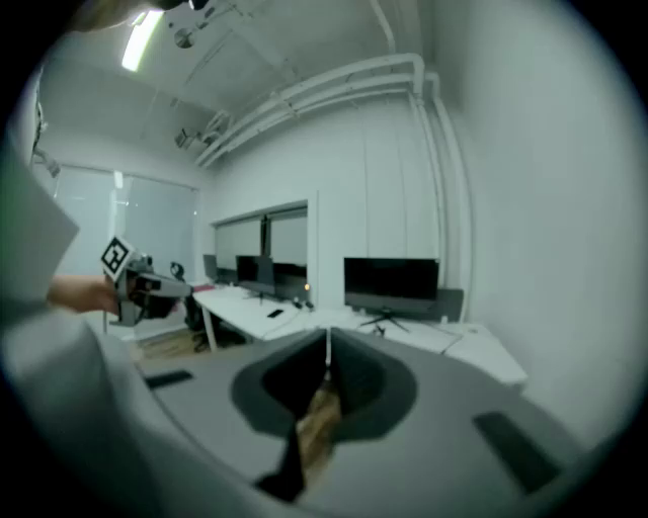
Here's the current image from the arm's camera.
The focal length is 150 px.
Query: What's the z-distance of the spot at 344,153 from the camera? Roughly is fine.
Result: Around 1.3 m.
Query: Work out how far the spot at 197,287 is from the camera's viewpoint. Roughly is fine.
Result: Close to 1.8 m.
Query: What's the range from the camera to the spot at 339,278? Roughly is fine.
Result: The spot at 339,278 sits about 1.3 m away.
